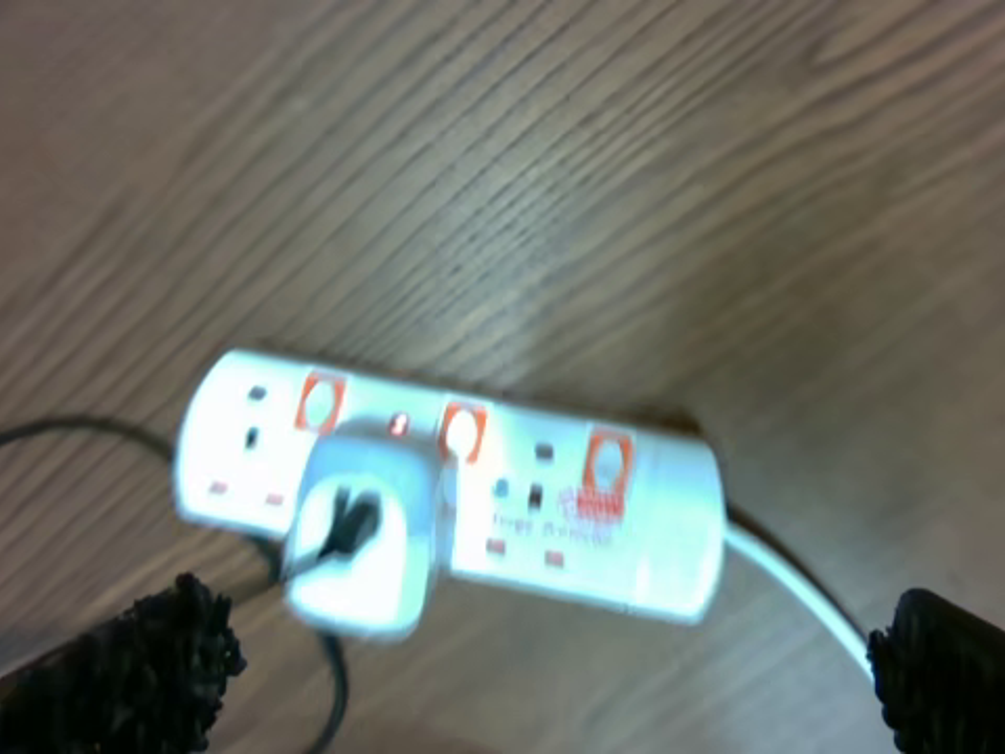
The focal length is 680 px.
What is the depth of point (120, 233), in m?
0.269
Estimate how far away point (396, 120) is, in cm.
25.6
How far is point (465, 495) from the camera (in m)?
0.249
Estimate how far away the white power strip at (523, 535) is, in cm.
25.4
